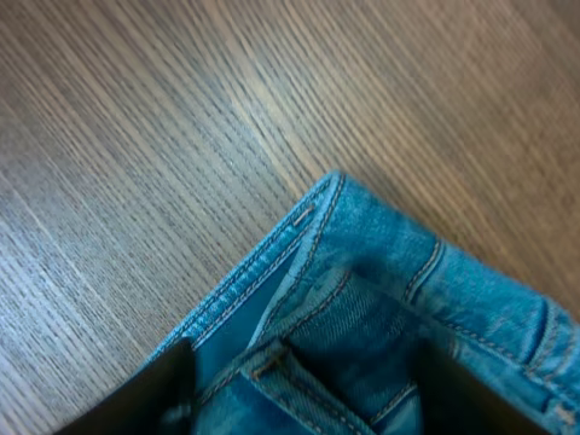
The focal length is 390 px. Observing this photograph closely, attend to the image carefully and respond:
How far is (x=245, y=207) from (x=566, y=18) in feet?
0.425

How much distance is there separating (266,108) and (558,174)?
104 millimetres

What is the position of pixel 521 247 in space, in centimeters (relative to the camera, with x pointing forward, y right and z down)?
(13.1, 8.0, 1.0)

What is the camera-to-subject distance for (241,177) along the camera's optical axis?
0.439ft

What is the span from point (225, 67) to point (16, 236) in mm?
90

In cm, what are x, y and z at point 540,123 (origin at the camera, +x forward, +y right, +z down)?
(13.1, 8.7, -3.3)

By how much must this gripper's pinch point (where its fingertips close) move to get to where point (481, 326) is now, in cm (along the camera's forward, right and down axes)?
(2.5, 5.7, 0.1)

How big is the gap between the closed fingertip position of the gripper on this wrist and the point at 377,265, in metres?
0.039

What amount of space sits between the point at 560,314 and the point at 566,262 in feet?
0.072

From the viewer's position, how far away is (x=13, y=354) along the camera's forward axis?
13.5 cm

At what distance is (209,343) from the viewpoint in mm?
131

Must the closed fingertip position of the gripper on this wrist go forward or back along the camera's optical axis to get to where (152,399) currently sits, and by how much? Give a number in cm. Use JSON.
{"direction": "back", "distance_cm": 2.5}

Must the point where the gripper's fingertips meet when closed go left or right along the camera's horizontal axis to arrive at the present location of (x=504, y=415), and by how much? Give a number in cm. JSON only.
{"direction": "right", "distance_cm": 2.9}

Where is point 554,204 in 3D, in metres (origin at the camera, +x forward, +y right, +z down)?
(0.131, 0.092, -0.004)

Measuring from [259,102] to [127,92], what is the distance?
0.146ft

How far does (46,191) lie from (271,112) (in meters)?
0.080

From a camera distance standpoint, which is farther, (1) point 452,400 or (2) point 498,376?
(2) point 498,376

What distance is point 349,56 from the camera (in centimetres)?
13.3

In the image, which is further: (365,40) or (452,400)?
(365,40)

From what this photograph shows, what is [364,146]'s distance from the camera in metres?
0.133

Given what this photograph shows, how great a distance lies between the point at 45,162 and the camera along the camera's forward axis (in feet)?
0.443

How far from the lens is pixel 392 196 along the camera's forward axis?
132 millimetres

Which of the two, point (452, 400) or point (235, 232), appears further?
point (235, 232)

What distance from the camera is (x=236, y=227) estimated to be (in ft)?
0.438

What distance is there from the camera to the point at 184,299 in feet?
0.439
